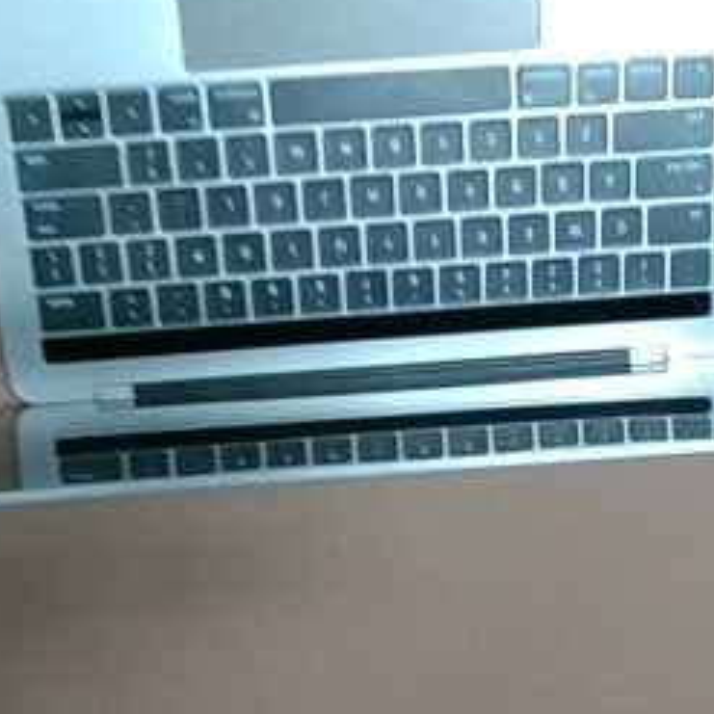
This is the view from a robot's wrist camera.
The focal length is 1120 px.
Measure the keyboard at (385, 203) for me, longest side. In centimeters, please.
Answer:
27.2 cm
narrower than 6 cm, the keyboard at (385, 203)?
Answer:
No
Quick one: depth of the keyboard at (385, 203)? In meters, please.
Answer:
0.439 m
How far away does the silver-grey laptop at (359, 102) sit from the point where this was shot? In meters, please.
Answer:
0.427 m
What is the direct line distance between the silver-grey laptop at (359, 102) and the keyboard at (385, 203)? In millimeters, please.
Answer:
39 mm
